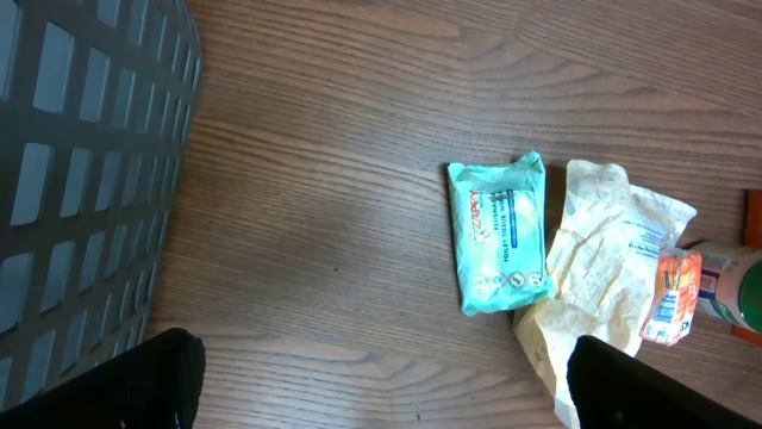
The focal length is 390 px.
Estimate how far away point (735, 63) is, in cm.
34.6
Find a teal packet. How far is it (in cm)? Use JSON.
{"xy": [498, 191], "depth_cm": 30.6}
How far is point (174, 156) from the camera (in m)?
0.275
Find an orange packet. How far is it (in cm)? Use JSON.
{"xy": [664, 328], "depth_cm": 31.2}
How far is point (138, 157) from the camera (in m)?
0.209
